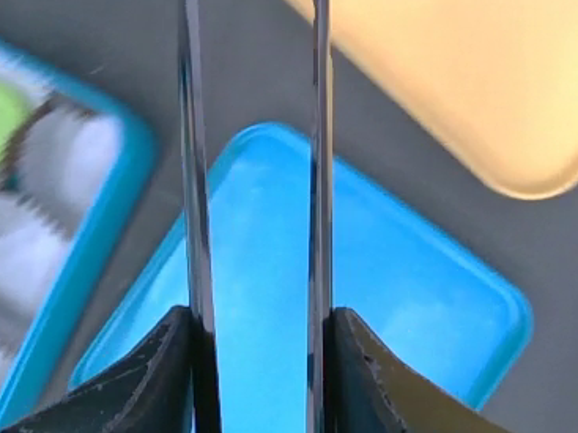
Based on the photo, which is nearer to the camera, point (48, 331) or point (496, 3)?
point (48, 331)

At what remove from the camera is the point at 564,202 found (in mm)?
327

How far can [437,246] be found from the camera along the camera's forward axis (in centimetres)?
32.6

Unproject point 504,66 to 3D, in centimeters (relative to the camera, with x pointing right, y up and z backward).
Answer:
(11.2, 7.7, -32.3)

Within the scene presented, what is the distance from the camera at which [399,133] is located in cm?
32.5

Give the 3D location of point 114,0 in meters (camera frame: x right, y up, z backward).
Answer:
(-0.091, 0.112, -0.323)

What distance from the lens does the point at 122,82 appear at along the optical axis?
324 mm

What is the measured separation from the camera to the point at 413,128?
325mm

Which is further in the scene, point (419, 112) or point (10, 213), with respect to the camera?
point (419, 112)

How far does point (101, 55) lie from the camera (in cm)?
32.3

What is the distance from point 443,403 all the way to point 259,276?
24.1 centimetres

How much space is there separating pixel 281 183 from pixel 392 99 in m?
0.073

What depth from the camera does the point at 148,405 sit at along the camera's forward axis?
0.086 metres

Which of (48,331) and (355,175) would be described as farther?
(355,175)

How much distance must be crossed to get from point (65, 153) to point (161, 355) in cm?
21.9

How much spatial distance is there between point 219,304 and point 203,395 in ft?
0.647

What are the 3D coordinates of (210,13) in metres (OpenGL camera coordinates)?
(-0.041, 0.105, -0.323)

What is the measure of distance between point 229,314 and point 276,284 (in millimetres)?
30

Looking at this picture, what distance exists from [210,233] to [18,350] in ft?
0.363

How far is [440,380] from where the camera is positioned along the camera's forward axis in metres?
0.328

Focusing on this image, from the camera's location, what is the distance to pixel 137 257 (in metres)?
0.326
